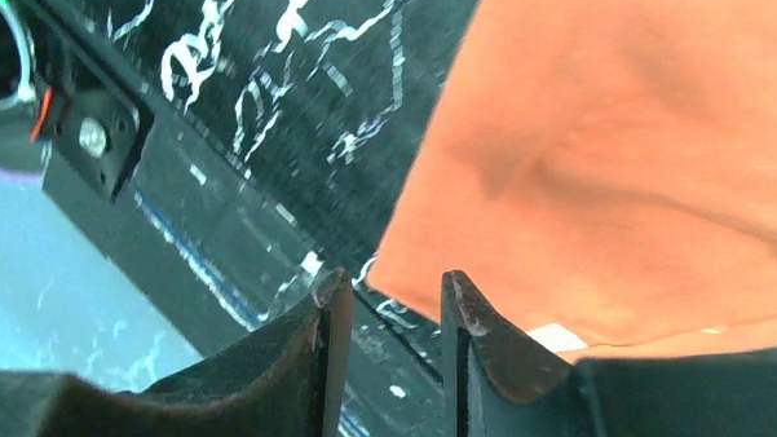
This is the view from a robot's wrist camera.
- After going 2.4 centimeters forward, am I still short of the rust-orange cloth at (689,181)? (yes/no)
= yes
- What's the lateral misalignment of the rust-orange cloth relative to the jaws? [centimeters]
= right: 9.8
